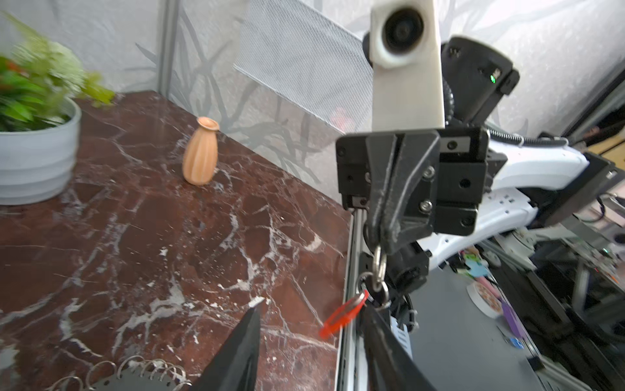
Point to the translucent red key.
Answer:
[343, 316]

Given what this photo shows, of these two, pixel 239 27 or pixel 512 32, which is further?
pixel 239 27

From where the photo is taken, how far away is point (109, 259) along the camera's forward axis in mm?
295

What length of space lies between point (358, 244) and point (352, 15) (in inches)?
21.02

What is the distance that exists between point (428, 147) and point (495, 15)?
0.592 m

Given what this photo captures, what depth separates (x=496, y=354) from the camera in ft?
1.678

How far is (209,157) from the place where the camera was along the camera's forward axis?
43.7 cm

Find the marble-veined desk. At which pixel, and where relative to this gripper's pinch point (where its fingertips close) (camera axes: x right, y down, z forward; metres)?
(135, 237), offset (-0.266, 0.010, 0.238)

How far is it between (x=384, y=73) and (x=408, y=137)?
0.140 ft

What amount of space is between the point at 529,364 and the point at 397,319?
0.404 m

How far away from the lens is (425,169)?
0.413 feet

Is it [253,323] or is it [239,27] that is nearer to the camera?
[253,323]

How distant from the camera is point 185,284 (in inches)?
12.43

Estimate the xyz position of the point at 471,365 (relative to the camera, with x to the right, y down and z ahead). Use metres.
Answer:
(0.330, 0.330, 0.452)

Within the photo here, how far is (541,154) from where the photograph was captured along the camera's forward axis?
0.992ft

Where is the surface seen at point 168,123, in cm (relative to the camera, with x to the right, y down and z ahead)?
(-37.7, -17.4, 57.8)

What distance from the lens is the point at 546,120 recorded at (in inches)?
21.09

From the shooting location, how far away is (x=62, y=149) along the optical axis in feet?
0.933

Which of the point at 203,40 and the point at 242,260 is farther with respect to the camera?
the point at 203,40
